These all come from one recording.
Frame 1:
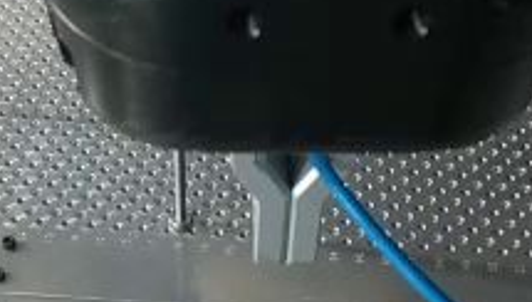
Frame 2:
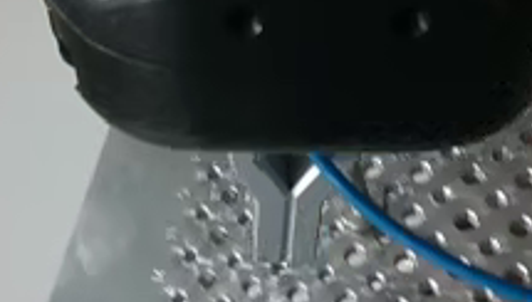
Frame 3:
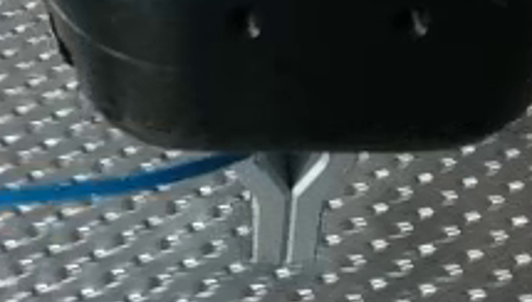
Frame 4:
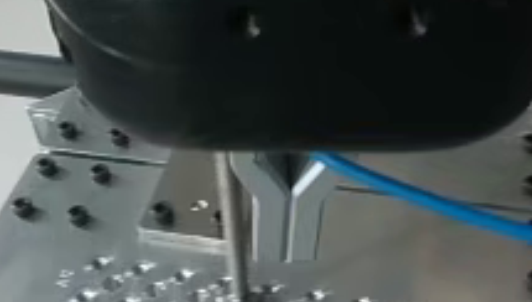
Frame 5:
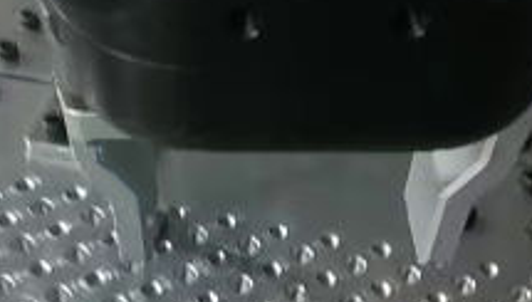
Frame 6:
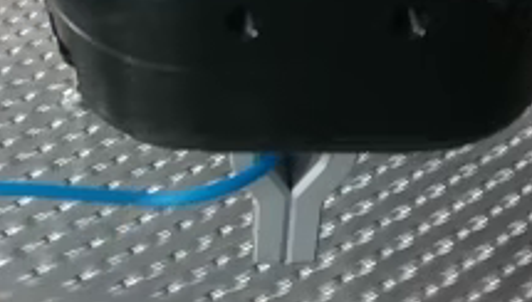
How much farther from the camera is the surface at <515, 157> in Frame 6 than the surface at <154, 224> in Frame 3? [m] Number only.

0.107

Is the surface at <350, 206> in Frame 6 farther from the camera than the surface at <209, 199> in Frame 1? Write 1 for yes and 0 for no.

0

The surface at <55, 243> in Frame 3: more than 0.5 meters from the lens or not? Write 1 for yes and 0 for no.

0

